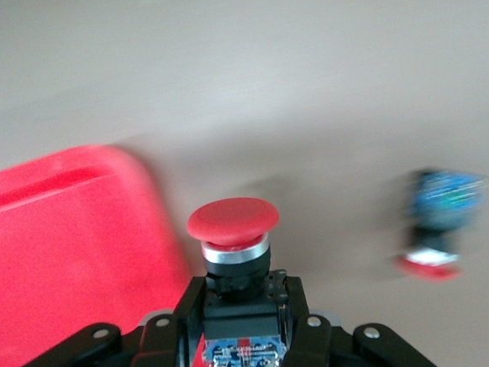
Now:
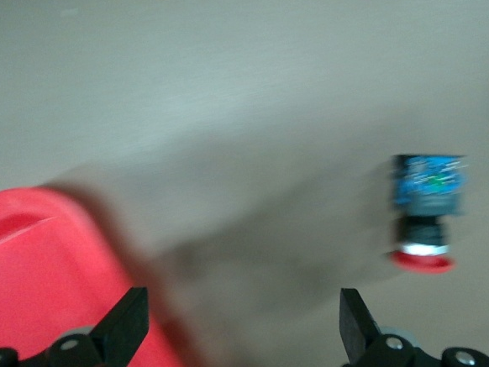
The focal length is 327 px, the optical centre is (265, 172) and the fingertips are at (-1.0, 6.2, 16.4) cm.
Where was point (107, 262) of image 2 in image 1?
[145, 224]
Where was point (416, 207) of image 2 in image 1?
[424, 220]
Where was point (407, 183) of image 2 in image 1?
[419, 197]
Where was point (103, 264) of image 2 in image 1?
[140, 226]
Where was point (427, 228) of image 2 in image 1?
[431, 240]
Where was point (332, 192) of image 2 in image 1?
[351, 195]
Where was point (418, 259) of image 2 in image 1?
[418, 267]
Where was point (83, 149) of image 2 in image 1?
[143, 121]
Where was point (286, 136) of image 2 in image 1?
[320, 137]
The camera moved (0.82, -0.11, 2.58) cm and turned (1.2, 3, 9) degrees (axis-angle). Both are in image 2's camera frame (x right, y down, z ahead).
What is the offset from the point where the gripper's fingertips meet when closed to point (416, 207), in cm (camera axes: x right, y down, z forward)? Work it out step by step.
Match in image 1: (424, 220)
Lens distortion: small
Corrected for the turn = (424, 220) rotated by (-1.2, -3, -9) degrees = (410, 202)
Shift in x = 410 − 416 = -6 px, too small to triangulate
Depth by eye ≈ 20.7 cm
Right of the camera = (x − centre x) × depth / focal length = (416 − 265) × 20.7 / 327 = 9.6 cm
Down from the camera = (y − centre y) × depth / focal length = (207 − 172) × 20.7 / 327 = 2.2 cm
From the fingertips = (right, down, depth) − fingertips = (9.6, 2.2, 20.7) − (-1.0, 6.2, 16.4) = (10.6, -4.0, 4.3) cm
Between the fingers? no
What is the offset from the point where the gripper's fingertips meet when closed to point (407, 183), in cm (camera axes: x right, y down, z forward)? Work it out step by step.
Match in image 1: (419, 197)
Lens distortion: small
Corrected for the turn = (419, 197) rotated by (-1.2, -3, -9) degrees = (401, 181)
Shift in x = 401 − 407 = -6 px, too small to triangulate
Depth by eye ≈ 20.9 cm
Right of the camera = (x − centre x) × depth / focal length = (407 − 265) × 20.9 / 327 = 9.1 cm
Down from the camera = (y − centre y) × depth / focal length = (183 − 172) × 20.9 / 327 = 0.7 cm
From the fingertips = (right, down, depth) − fingertips = (9.1, 0.7, 20.9) − (-1.0, 6.2, 16.4) = (10.1, -5.5, 4.5) cm
Between the fingers? no
